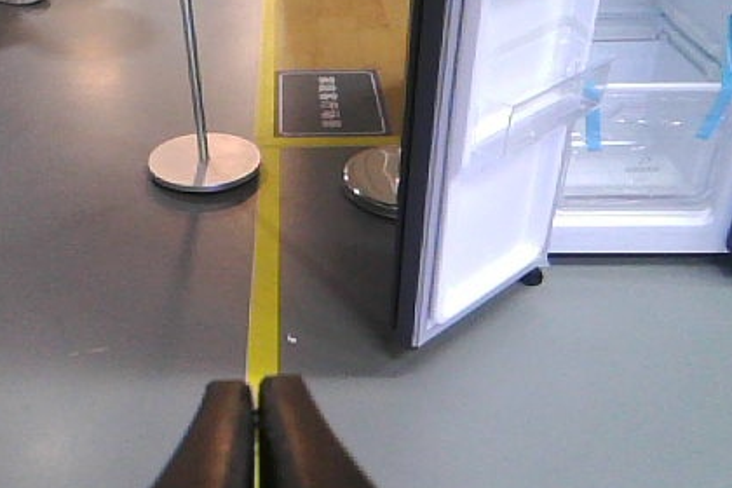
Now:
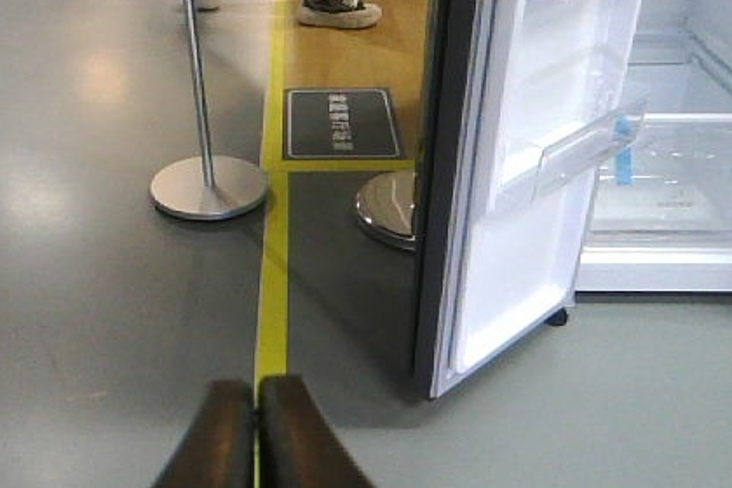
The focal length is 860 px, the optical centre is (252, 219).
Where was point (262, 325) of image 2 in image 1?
[255, 286]
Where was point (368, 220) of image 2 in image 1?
[356, 191]
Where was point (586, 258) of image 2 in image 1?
[559, 222]
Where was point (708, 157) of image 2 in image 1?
[673, 125]
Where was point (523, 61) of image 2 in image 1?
[494, 28]
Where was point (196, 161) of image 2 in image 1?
[191, 137]
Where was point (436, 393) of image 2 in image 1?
[418, 342]
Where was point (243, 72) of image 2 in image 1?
[236, 55]
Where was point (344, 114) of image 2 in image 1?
[333, 94]
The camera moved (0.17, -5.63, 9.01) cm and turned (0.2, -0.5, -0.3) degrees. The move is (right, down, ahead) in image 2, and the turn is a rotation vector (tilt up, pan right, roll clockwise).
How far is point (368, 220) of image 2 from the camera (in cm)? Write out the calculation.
Match in image 1: (356, 191)
Lens distortion: small
With the camera's turn undone = (356, 191) rotated by (-0.2, 0.5, 0.3) degrees = (364, 195)
Parallax in y = 195 − 220 = -25 px
Pixels from centre = 195 − 219 = -24 px
Depth = (focal length × move down − pixels from centre × move ahead) ÷ parallax = (860 × (-5.63) − (-24) × 9.01) ÷ (-25) = (-4841.8 − (-216.24)) ÷ (-25) = -4625.56 ÷ (-25) = 185.0 cm
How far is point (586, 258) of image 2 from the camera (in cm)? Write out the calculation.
Match in image 1: (559, 222)
Lens distortion: small
With the camera's turn undone = (559, 222) rotated by (-0.2, 0.5, 0.3) degrees = (567, 227)
Parallax in y = 227 − 258 = -31 px
Pixels from centre = 227 − 219 = 8 px
Depth = (focal length × move down − pixels from centre × move ahead) ÷ parallax = (860 × (-5.63) − 8 × 9.01) ÷ (-31) = (-4841.8 − 72.08) ÷ (-31) = -4913.88 ÷ (-31) = 158.5 cm
